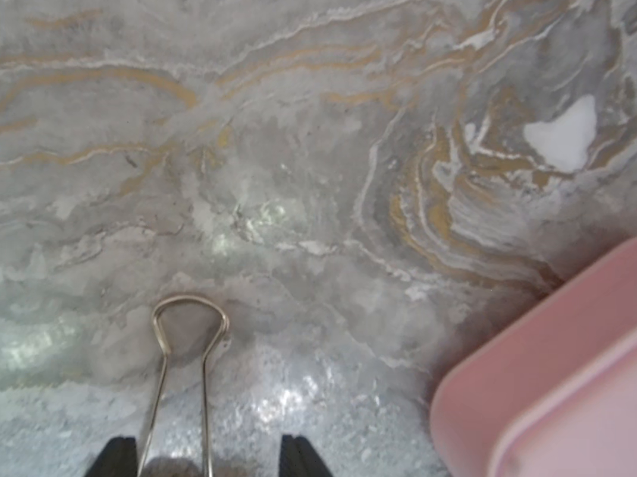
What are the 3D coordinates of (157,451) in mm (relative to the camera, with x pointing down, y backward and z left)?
(58, -108, 46)

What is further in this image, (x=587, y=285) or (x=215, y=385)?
(x=587, y=285)

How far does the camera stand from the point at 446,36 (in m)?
0.117

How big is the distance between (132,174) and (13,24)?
1.66 inches

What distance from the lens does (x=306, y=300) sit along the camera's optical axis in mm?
116

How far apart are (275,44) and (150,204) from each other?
0.162ft

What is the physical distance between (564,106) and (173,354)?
0.417ft

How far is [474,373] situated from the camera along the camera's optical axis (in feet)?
0.414

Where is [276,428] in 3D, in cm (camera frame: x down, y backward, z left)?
(5.3, -12.0, 1.3)

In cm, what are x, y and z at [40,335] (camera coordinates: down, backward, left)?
(2.4, -9.1, 7.3)

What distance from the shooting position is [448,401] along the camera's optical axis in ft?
0.417

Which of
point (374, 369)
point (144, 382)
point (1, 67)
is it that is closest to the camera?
point (1, 67)

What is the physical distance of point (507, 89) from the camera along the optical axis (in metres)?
0.126

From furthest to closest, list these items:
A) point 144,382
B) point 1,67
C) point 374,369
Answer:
point 374,369 → point 144,382 → point 1,67

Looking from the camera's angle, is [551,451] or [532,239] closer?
[551,451]

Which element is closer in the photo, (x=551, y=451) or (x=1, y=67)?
(x=1, y=67)

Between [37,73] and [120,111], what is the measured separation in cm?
2.1

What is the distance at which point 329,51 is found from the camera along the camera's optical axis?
10.6 cm

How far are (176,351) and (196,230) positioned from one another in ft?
0.106

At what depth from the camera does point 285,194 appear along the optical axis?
0.356 ft

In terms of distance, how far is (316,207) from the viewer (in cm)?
11.2

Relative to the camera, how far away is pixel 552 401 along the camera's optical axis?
11.3 centimetres

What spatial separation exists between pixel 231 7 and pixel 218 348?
0.274ft
